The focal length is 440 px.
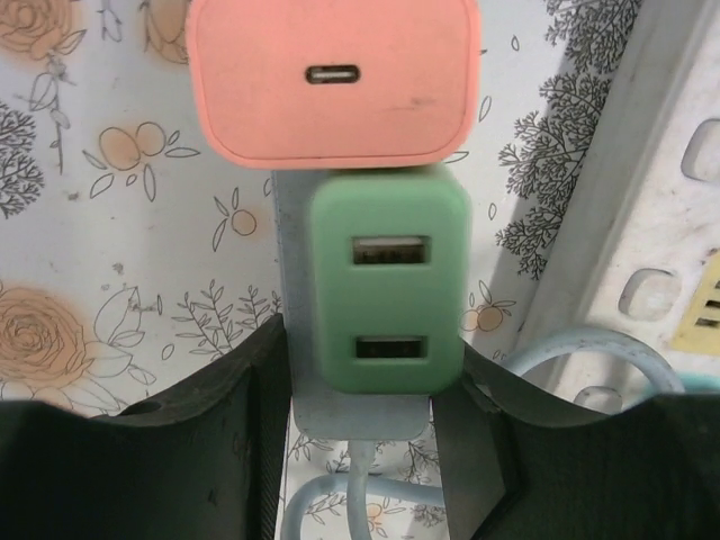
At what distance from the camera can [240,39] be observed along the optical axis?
0.063 meters

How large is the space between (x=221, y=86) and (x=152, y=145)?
0.079 m

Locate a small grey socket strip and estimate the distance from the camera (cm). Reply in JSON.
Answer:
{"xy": [360, 414], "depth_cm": 13.7}

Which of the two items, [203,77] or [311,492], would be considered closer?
[203,77]

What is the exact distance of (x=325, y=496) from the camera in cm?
19.3

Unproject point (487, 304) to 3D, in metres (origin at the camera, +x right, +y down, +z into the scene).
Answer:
(0.048, 0.012, 0.161)

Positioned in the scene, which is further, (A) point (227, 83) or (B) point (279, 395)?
(B) point (279, 395)

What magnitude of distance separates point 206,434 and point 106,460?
20 millimetres

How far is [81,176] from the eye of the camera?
13.4cm

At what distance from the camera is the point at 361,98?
0.065 m

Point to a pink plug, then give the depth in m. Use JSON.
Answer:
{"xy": [332, 79], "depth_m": 0.065}

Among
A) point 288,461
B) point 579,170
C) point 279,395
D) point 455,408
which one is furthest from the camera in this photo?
point 288,461

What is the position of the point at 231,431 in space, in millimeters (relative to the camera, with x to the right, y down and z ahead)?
(-22, 28, 77)

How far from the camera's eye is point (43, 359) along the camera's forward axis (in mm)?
157

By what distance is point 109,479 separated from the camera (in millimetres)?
47

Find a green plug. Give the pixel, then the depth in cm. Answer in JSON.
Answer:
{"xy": [388, 281], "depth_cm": 7.4}

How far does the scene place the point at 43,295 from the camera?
0.148 m

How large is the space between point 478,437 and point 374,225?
0.138ft

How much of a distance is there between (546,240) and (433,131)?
103mm

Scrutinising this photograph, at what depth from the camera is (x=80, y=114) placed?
0.127m
